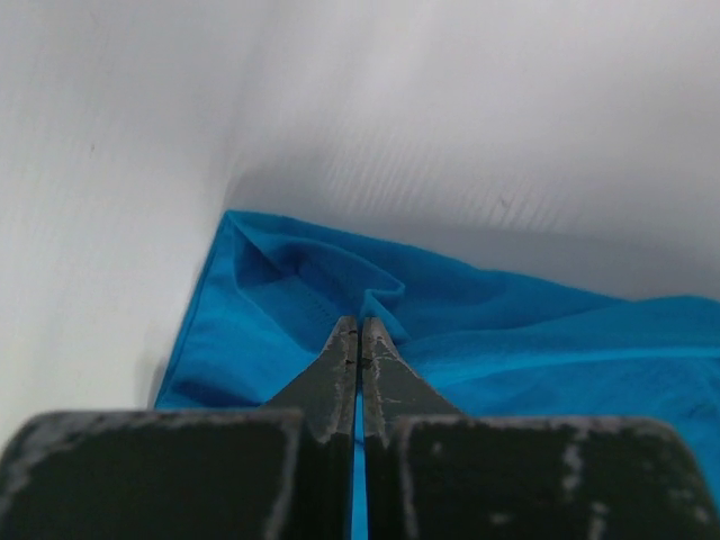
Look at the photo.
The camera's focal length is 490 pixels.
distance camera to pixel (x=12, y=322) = 22.5 centimetres.
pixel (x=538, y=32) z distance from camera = 19.2 centimetres.
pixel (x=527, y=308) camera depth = 22.1 centimetres.
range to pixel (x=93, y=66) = 19.4 centimetres.
